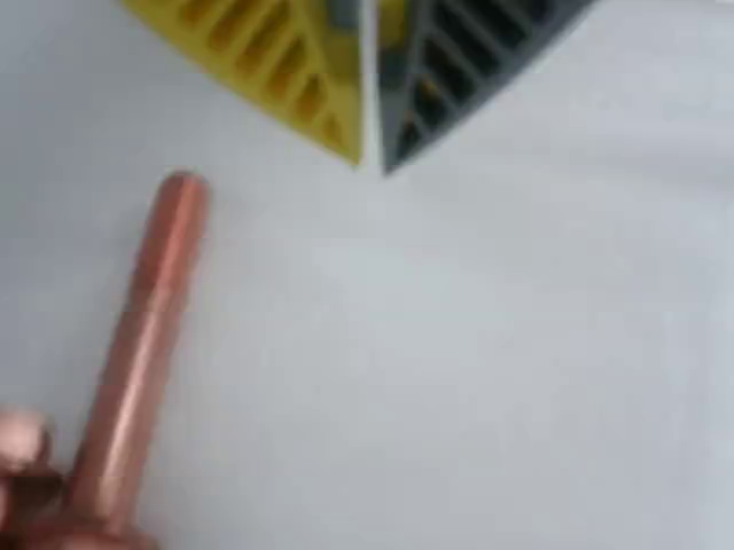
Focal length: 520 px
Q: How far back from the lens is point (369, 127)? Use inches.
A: 7.1
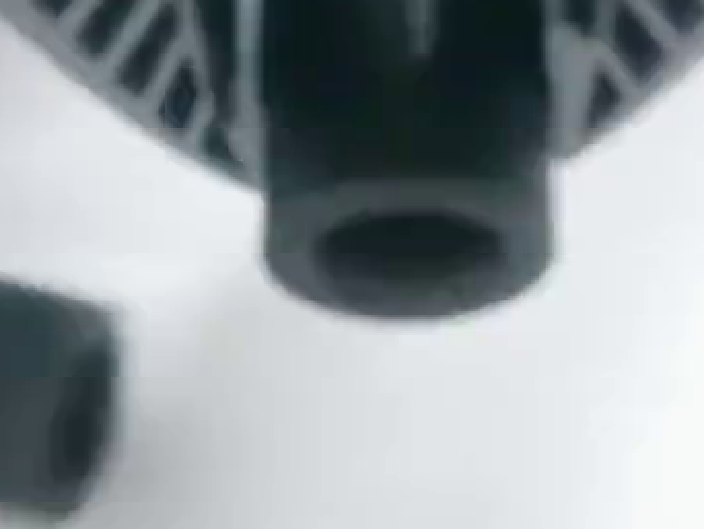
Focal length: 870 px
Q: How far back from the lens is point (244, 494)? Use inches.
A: 6.6
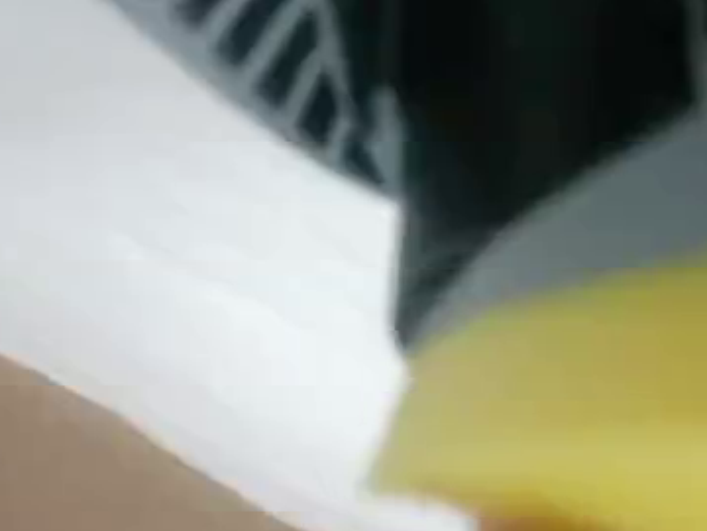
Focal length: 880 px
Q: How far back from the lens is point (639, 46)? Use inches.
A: 4.2
